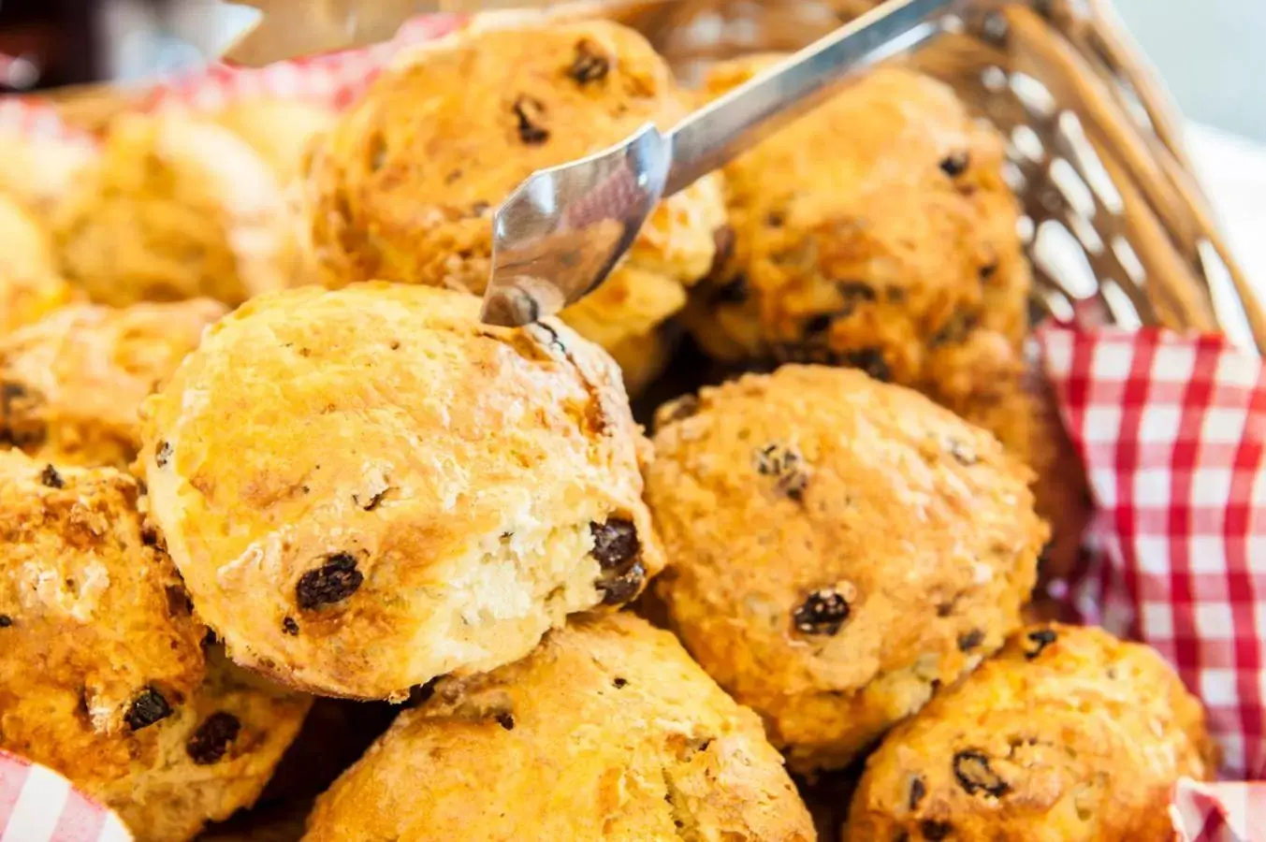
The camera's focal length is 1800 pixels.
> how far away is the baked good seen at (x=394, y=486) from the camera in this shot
246 millimetres from the camera.
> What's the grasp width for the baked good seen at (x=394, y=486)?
roughly 70 millimetres
